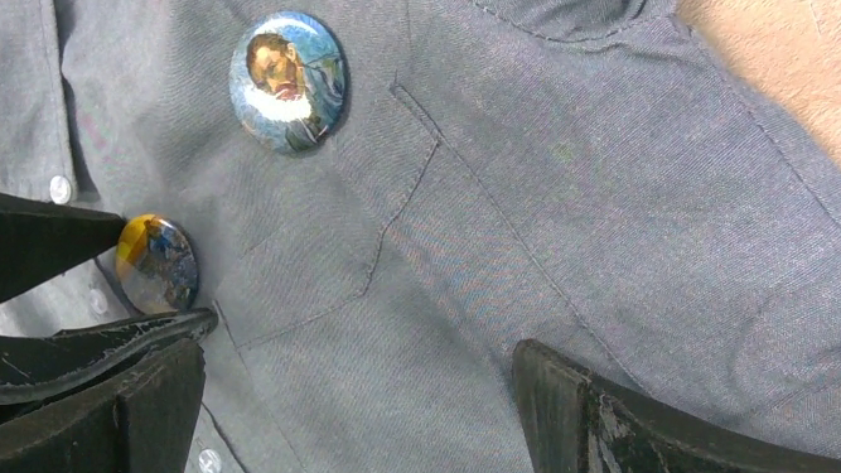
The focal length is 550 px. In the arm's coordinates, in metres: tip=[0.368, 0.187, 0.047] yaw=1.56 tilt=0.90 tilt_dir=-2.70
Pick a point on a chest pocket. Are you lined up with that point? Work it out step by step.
Chest pocket: at (347, 184)
Going straight down, the gripper lands at: (400, 333)
Gap right in the picture ~ -0.019 m
Gap up in the picture ~ 0.047 m
Picture right, in the arm's axes = (cos(yaw), sin(yaw)) = (cos(1.56), sin(1.56)) = (0.011, 1.000)
Picture up, in the arm's axes = (-sin(yaw), cos(yaw)) = (-1.000, 0.011)
Move = gap right * picture right + gap up * picture up = -0.019 * (0.011, 1.000) + 0.047 * (-1.000, 0.011) = (-0.047, -0.018) m
Goal = tip + move = (0.368, 0.187) + (-0.047, -0.018) = (0.321, 0.169) m
Length of the move = sqrt((-0.047)**2 + (-0.018)**2) = 0.050 m
Lined up (within 0.02 m)? 0.050 >= 0.02, so no
